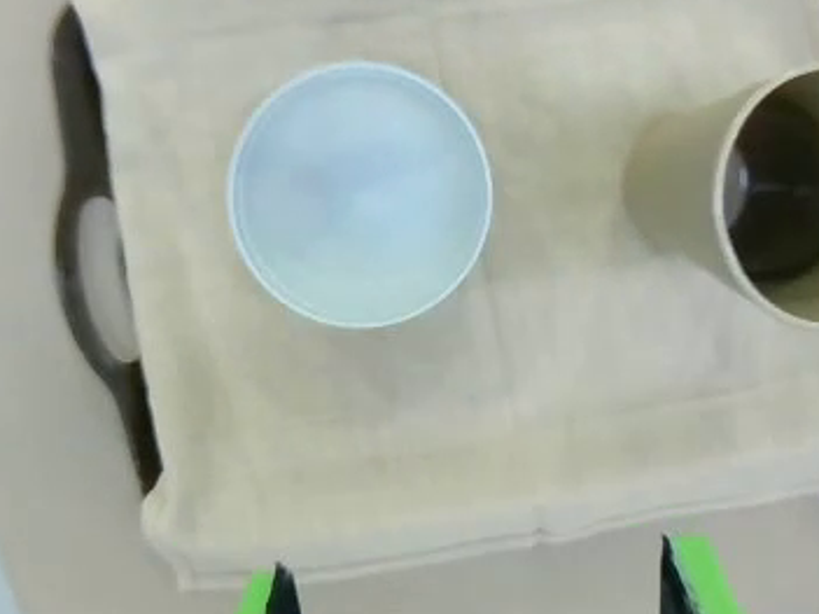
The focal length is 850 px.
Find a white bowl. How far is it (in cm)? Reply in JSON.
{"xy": [358, 183], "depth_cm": 39.1}
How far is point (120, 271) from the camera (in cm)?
40.1
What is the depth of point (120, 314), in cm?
40.4
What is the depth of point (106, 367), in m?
0.407
